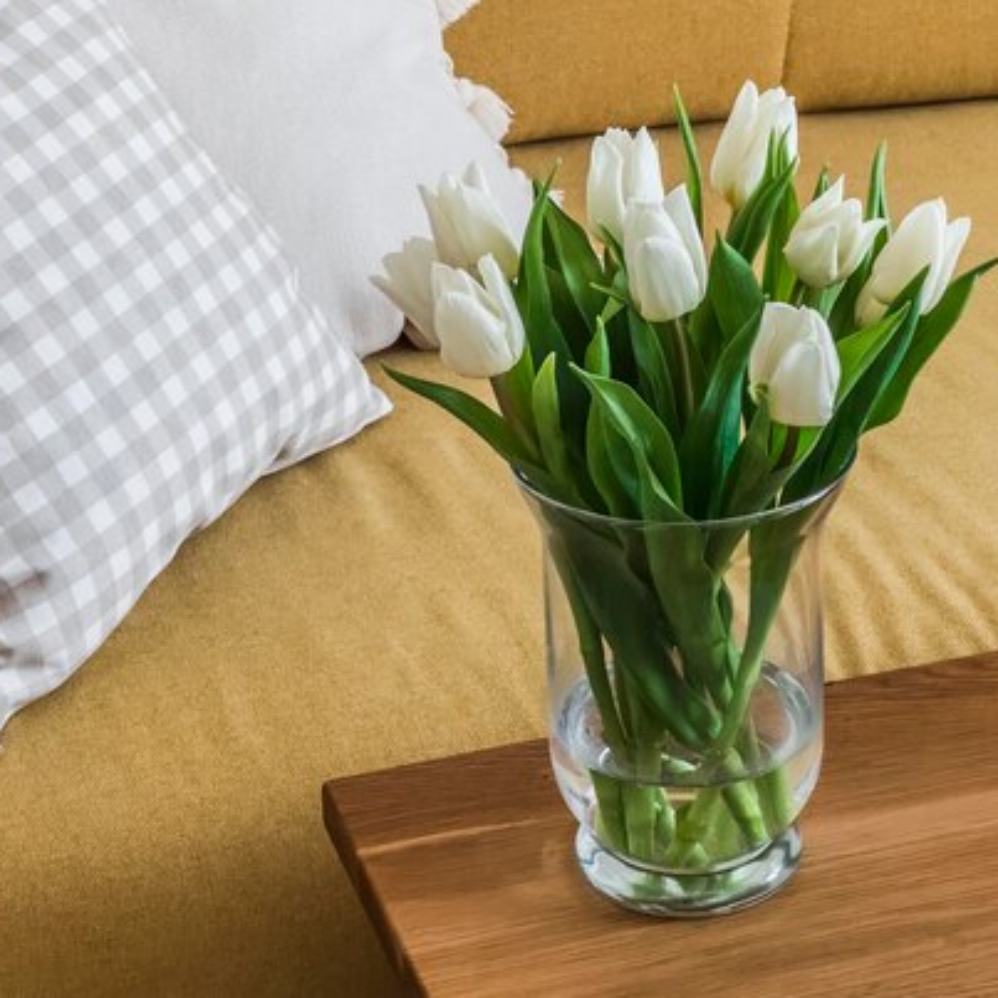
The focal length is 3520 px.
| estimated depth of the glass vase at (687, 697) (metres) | 1.60 |
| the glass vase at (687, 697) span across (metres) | 0.13 |
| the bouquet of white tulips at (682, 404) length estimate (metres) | 0.35 |
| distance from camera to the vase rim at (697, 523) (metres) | 1.53 |
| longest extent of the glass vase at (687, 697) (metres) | 0.18 |
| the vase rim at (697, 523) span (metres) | 0.14 |
